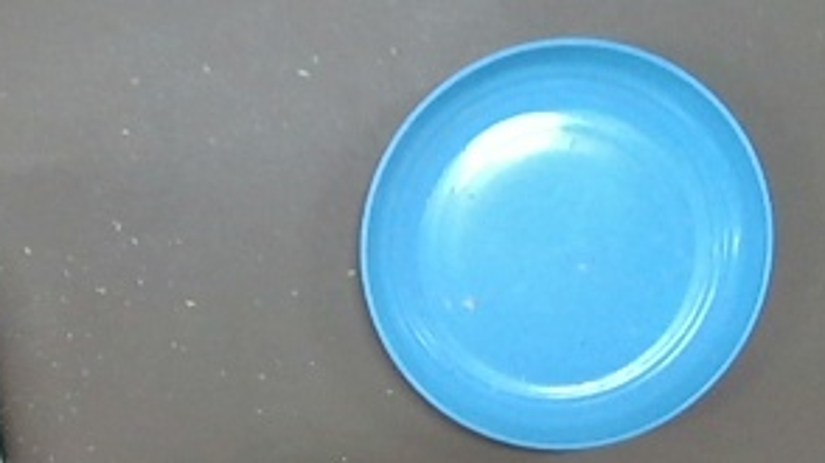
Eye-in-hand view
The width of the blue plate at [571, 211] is 198 millimetres.
